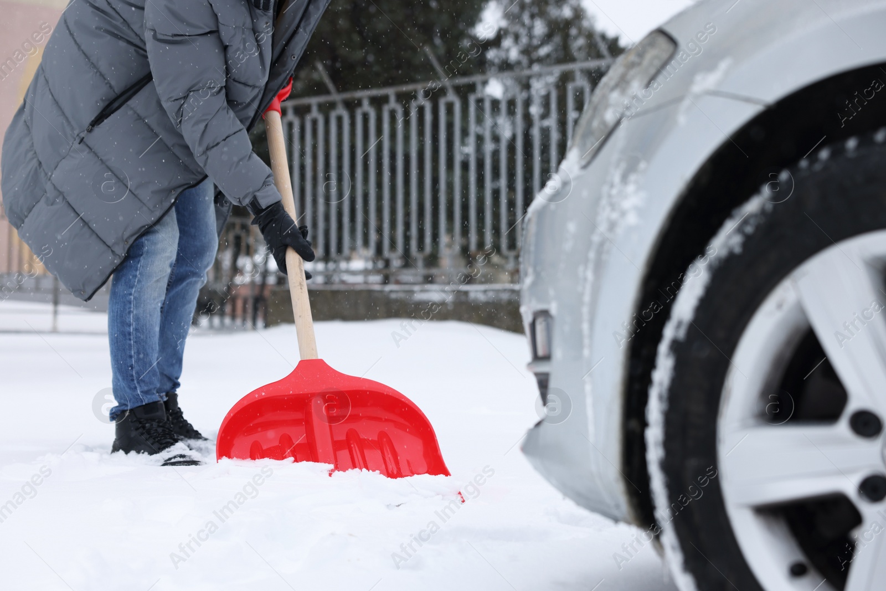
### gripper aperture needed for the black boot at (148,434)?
10 cm

